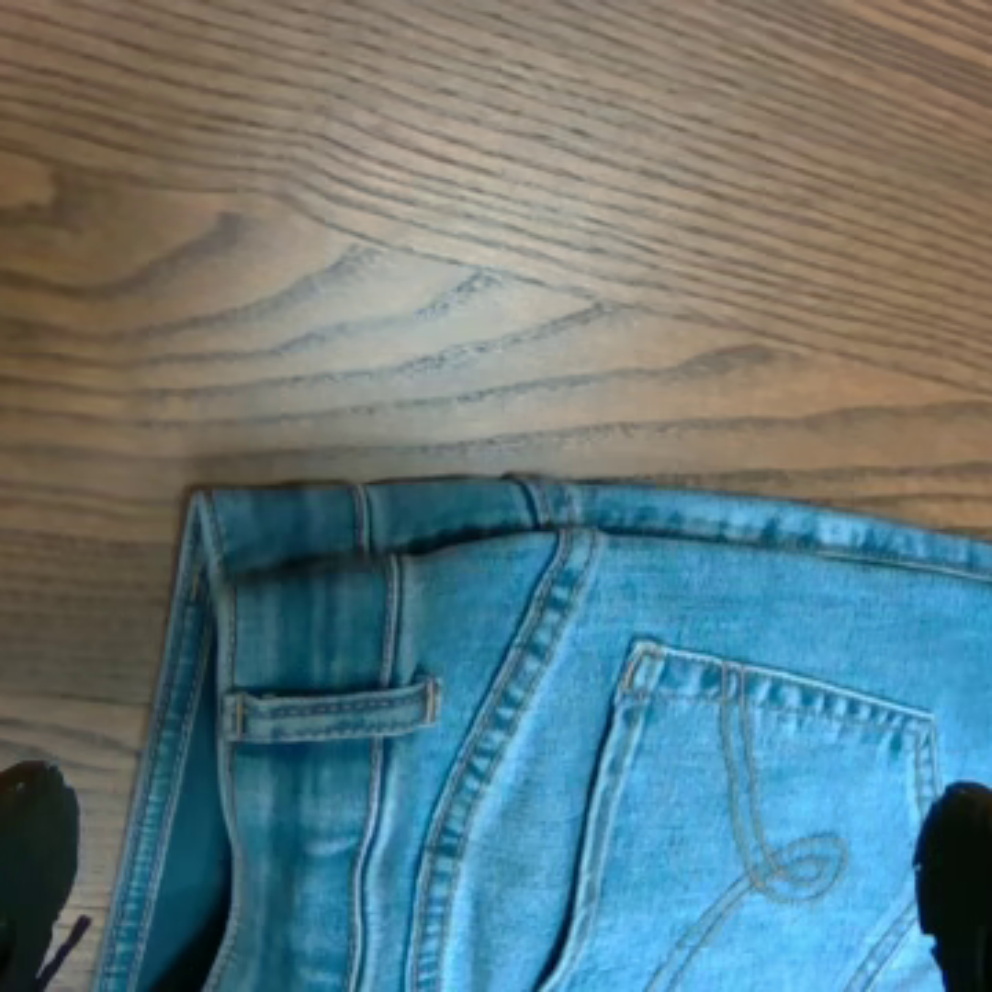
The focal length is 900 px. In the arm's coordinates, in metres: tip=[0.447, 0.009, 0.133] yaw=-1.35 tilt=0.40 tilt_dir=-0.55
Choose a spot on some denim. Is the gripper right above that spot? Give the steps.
Denim: pixel (571, 720)
Going straight down, the gripper lands at: (362, 572)
Offset right in the image ≈ 0.054 m
Offset up in the image ≈ -0.044 m
Image right, in the arm's axes = (cos(yaw), sin(yaw)) = (cos(-1.35), sin(-1.35)) = (0.219, -0.976)
Image up, in the arm's axes = (-sin(yaw), cos(yaw)) = (0.976, 0.219)
Move = offset right × image right + offset up × image up = 0.054 × (0.219, -0.976) + (-0.044) × (0.976, 0.219) = (-0.031, -0.062) m
Target = tip + move = (0.447, 0.009) + (-0.031, -0.062) = (0.416, -0.053) m
Distance to move = √((-0.031)² + (-0.062)²) = 0.069 m
Lined up (within 0.02 m)? 0.069 ≥ 0.02, so no
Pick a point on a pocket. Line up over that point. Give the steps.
Pocket: pixel (761, 797)
Going straight down, the gripper lands at: (362, 572)
Offset right in the image ≈ 0.116 m
Offset up in the image ≈ -0.079 m
Image right, in the arm's axes = (cos(yaw), sin(yaw)) = (cos(-1.35), sin(-1.35)) = (0.219, -0.976)
Image up, in the arm's axes = (-sin(yaw), cos(yaw)) = (0.976, 0.219)
Move = offset right × image right + offset up × image up = 0.116 × (0.219, -0.976) + (-0.079) × (0.976, 0.219) = (-0.052, -0.131) m
Target = tip + move = (0.447, 0.009) + (-0.052, -0.131) = (0.395, -0.122) m
Distance to move = √((-0.052)² + (-0.131)²) = 0.141 m
Lined up before the move (within 0.02 m)? 0.141 ≥ 0.02, so no
